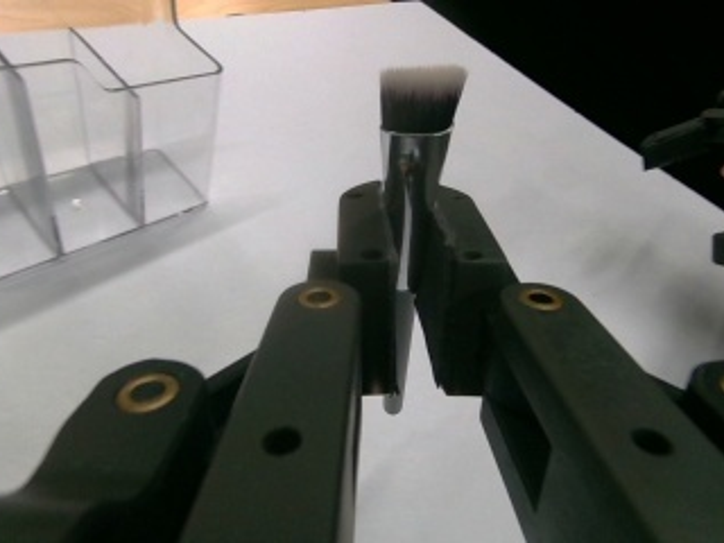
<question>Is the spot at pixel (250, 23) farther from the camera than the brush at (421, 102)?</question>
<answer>yes</answer>
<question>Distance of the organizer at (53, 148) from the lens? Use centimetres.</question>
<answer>It's about 19 cm away.</answer>
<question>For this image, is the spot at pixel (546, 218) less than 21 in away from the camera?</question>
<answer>yes</answer>
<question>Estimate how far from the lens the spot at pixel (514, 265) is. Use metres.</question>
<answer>Around 0.33 m.</answer>
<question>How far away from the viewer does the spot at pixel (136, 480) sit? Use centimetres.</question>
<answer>Depth: 5 cm.</answer>
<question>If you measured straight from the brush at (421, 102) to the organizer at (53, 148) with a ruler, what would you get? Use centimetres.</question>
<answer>It's about 17 cm.</answer>
